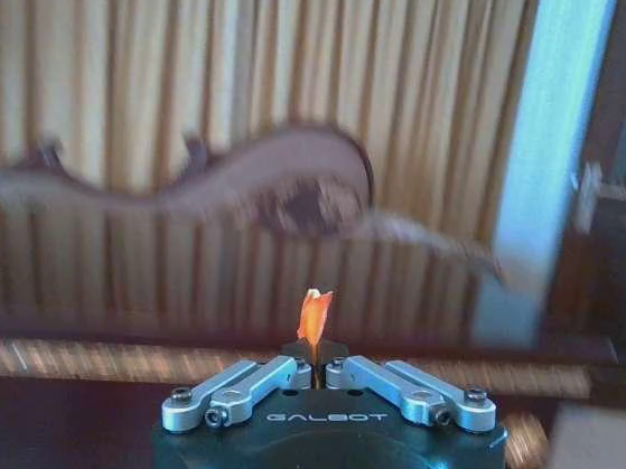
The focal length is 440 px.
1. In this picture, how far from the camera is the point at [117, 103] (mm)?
About 2237 millimetres.
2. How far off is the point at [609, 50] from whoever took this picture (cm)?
About 166.5 centimetres.
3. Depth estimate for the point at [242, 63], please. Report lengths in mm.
About 2289 millimetres.
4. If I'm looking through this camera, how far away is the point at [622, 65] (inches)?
About 65.4 inches.
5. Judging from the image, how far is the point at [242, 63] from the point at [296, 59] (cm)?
About 29.2 centimetres.
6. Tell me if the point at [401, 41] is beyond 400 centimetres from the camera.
No.
